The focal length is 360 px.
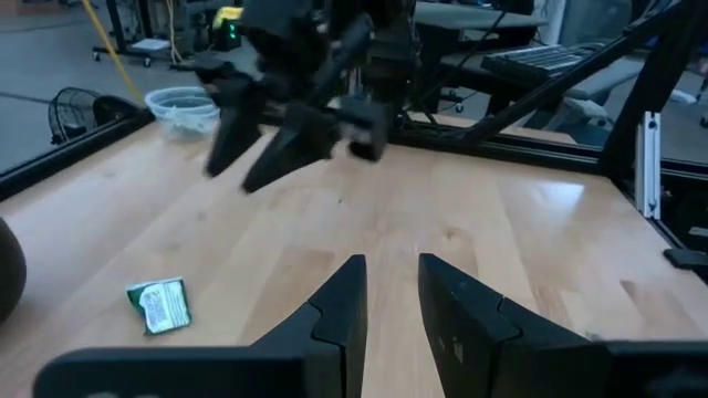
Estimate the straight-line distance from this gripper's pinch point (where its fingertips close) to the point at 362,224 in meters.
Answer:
0.286

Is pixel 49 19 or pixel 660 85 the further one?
pixel 49 19

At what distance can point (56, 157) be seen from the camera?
422mm

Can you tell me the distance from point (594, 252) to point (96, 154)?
622 mm

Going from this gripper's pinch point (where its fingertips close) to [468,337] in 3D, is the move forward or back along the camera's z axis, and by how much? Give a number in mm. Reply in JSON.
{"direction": "back", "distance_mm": 40}

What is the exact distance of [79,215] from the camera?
36.3cm

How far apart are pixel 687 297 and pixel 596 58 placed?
0.318 metres

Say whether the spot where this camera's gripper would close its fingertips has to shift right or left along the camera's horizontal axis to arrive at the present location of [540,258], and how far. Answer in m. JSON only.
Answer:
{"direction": "right", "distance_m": 0.182}

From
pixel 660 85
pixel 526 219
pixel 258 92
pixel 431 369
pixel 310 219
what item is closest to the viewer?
pixel 431 369

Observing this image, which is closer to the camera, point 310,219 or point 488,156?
point 310,219

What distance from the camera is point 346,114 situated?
0.258 metres

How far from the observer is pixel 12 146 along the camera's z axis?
7.116 feet

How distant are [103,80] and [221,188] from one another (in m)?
3.806

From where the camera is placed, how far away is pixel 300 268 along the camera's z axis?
33.0 centimetres

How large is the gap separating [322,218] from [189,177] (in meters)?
0.183

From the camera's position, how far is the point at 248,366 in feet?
0.116

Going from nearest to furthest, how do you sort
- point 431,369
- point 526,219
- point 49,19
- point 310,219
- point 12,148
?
point 431,369 < point 310,219 < point 526,219 < point 12,148 < point 49,19

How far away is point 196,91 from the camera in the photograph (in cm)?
56.7

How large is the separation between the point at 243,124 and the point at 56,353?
0.209m

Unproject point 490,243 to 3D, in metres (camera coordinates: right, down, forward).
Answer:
(0.144, 0.044, 0.386)

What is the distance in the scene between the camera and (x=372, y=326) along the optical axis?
282 millimetres

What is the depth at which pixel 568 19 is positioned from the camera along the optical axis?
58.54 inches

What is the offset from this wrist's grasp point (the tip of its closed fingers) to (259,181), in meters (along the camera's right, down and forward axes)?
(-0.084, -0.035, 0.162)

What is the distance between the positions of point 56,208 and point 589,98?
2.975ft

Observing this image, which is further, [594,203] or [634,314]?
[594,203]

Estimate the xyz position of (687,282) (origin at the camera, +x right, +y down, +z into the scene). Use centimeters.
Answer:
(33.5, 8.0, 36.0)

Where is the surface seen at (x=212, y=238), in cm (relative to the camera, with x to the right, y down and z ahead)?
(-14.2, 3.5, 35.3)
